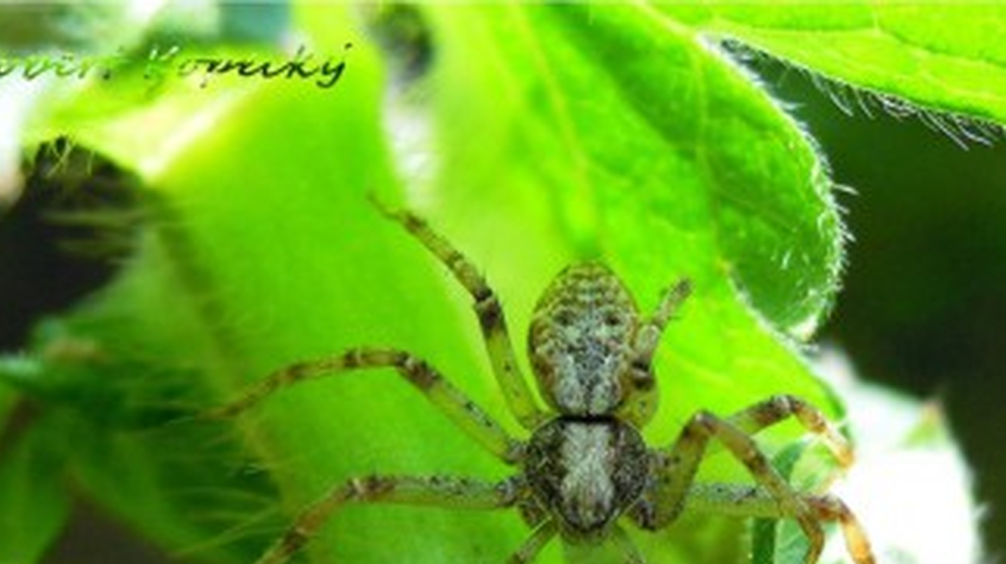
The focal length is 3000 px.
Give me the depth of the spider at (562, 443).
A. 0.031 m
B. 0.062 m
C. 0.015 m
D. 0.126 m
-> B
